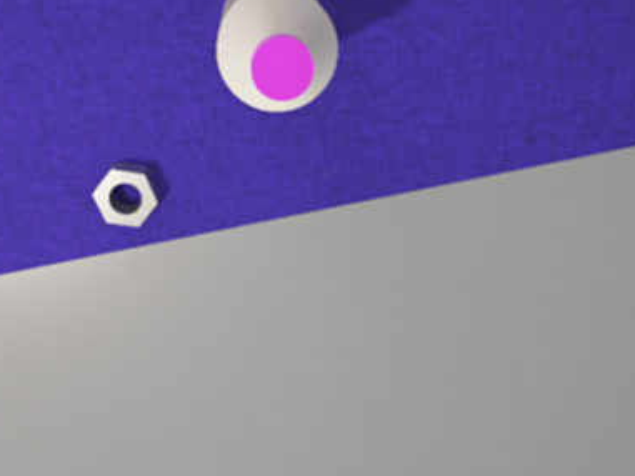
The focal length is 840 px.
Prompt: Say how far the bottle at (279, 54) is from the surface at (587, 381). Report lengths in cm.
Response: approximately 43.2 cm

Prompt: Say how far the nut at (120, 210) is from the surface at (100, 203). Report lengths in cm.
Response: approximately 1.6 cm

Prompt: Say how far the surface at (540, 227) is from the surface at (604, 198). Report lengths in cm.
Response: approximately 5.0 cm

Prompt: Say how far the surface at (485, 431) is from the surface at (594, 415). Report lengths in cm.
Response: approximately 9.0 cm

Prompt: Where along the depth axis is the bottle at (279, 54), counting from the camera in cm?
Response: approximately 39.1 cm

Prompt: If I'm looking through this camera, how far away is the nut at (120, 210) in cm?
Response: approximately 59.0 cm

